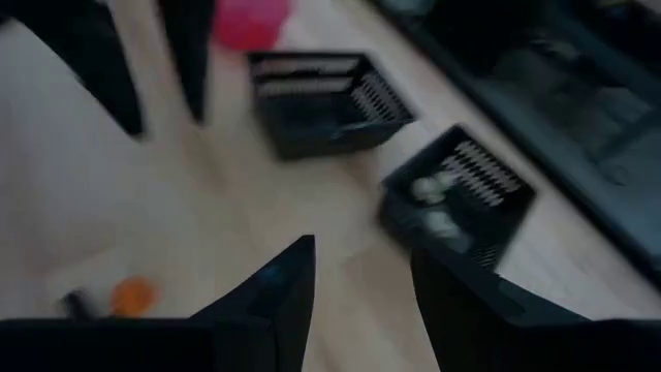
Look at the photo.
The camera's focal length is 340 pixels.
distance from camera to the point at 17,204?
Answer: 22.7 cm
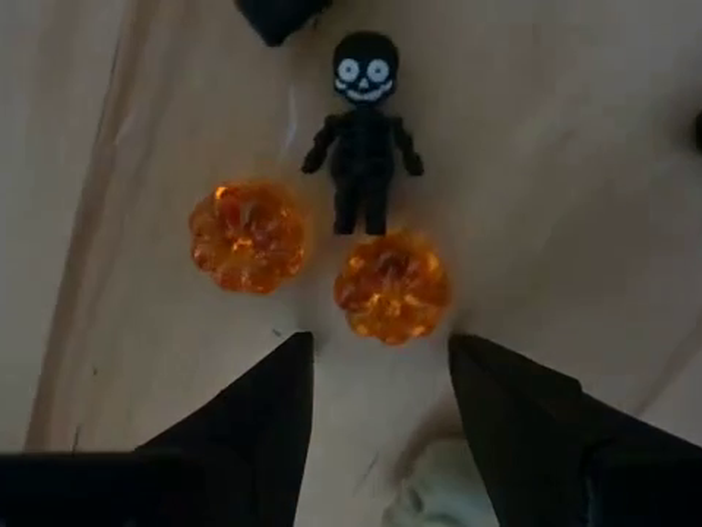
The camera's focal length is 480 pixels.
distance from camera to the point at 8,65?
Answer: 9.0 cm
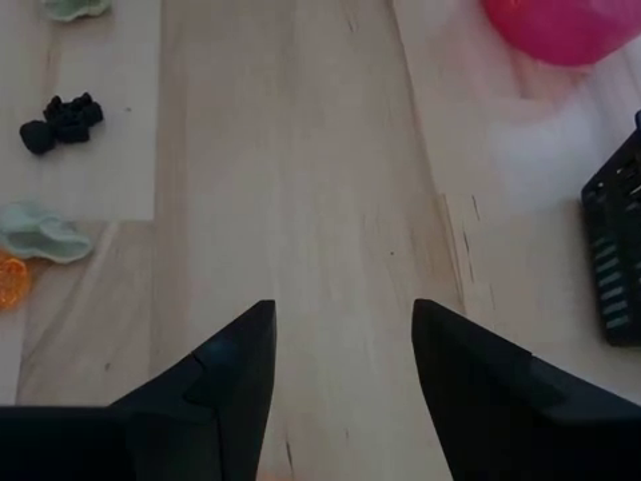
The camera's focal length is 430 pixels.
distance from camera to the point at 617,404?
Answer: 6.2 cm
